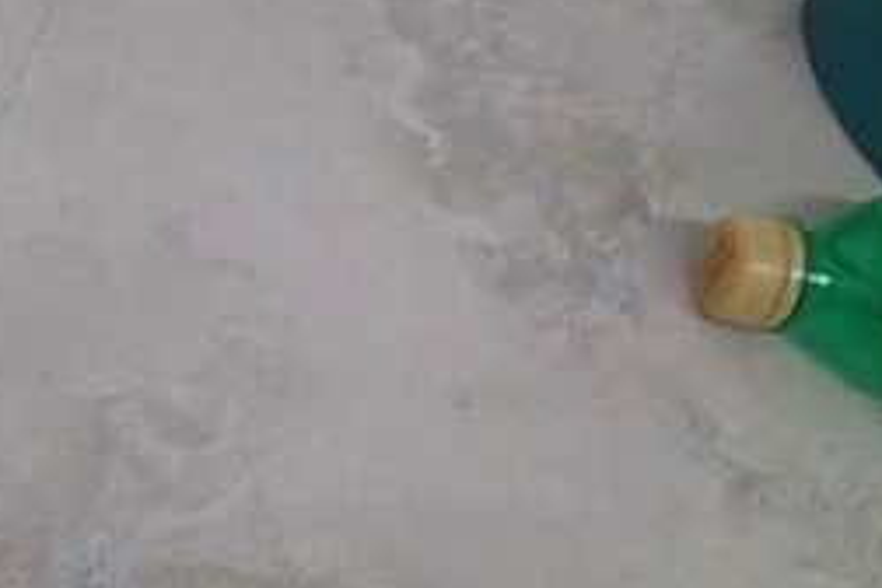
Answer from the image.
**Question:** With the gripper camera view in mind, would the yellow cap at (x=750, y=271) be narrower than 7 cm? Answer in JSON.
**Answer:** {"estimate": true}

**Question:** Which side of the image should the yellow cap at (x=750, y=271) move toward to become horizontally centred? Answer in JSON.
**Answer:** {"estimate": "left"}

